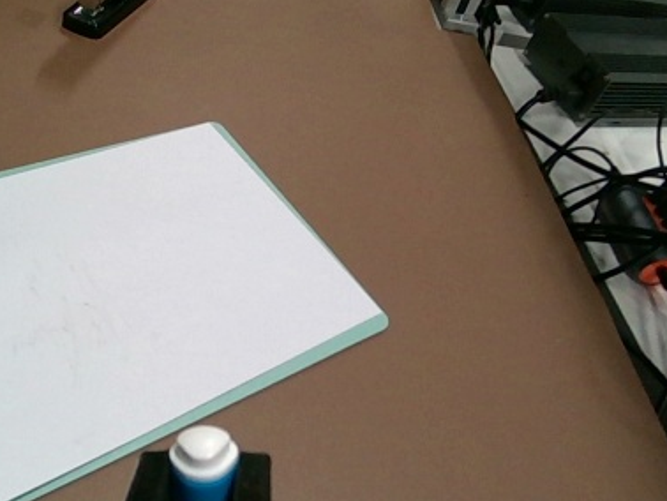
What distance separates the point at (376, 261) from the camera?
Its depth is about 49 centimetres.
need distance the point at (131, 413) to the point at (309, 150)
~28 centimetres
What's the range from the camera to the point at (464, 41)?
The depth is 76 centimetres.
